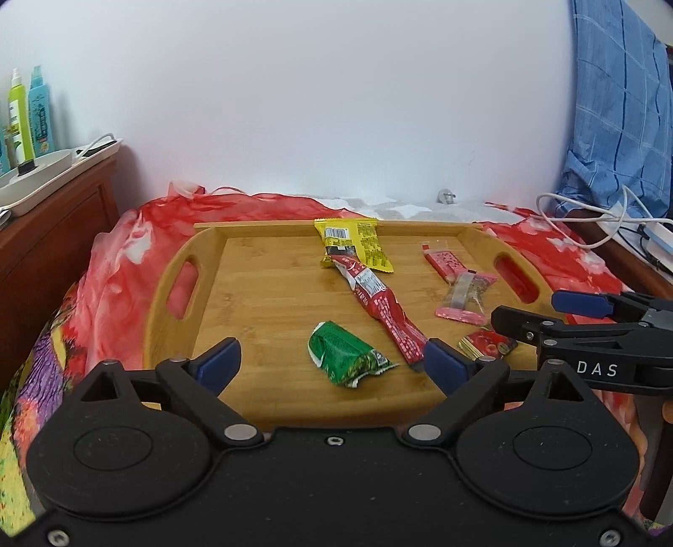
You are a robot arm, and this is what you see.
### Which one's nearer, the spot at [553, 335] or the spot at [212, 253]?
The spot at [553, 335]

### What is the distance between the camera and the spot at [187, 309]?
9.9 inches

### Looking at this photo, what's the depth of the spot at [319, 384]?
8.2 inches

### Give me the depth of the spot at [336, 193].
23.5 inches

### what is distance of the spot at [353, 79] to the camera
18.8 inches

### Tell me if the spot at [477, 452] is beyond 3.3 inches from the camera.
No

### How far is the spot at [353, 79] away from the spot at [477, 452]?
22.0 inches

